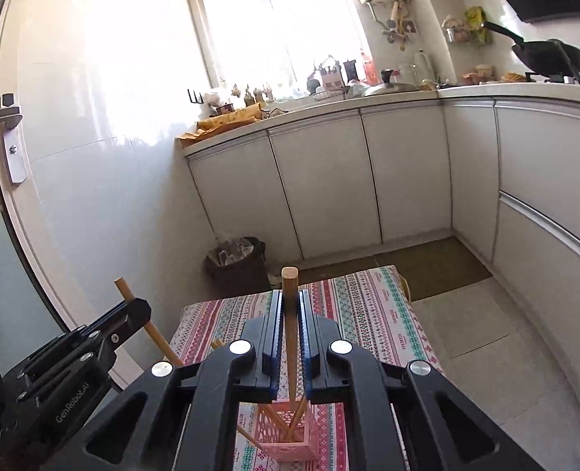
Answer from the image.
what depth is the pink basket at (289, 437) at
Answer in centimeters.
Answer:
28.1
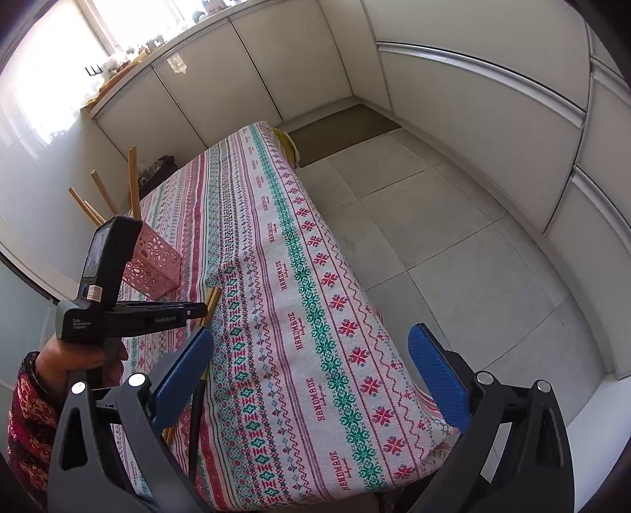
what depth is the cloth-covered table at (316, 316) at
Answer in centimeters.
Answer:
23.7
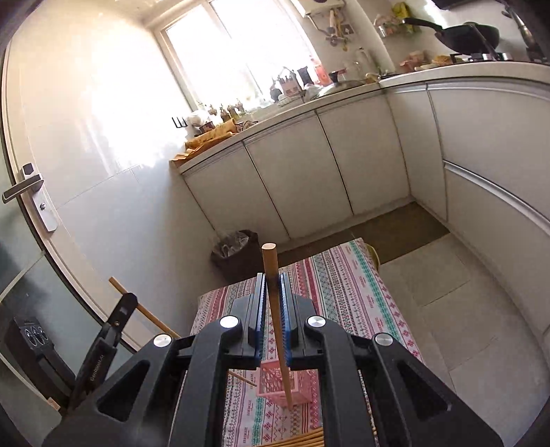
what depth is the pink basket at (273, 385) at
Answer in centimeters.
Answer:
34.4
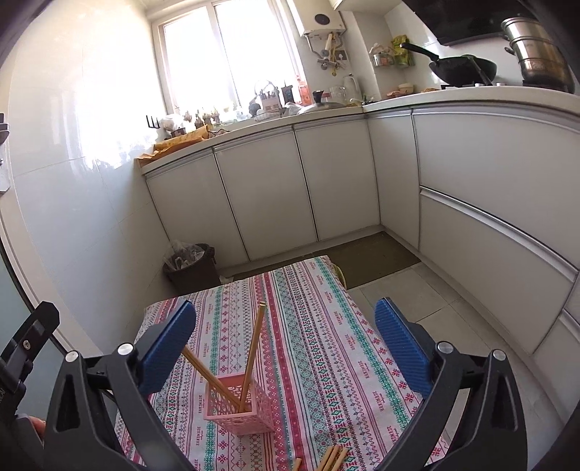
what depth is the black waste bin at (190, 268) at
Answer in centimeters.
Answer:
93.8
